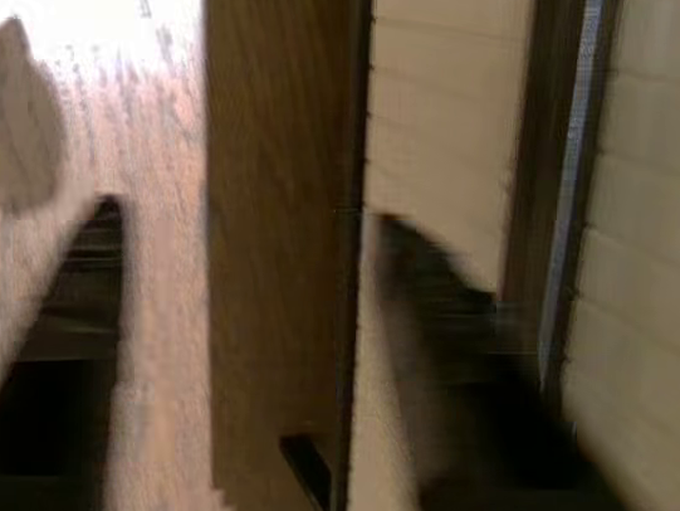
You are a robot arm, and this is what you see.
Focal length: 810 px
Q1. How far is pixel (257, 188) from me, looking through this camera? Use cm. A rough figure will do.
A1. 49 cm

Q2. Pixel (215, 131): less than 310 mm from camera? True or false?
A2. false

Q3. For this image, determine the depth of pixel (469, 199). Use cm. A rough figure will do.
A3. 30 cm

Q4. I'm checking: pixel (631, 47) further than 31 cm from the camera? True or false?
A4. false

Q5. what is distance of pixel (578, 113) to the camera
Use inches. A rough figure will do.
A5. 9 in

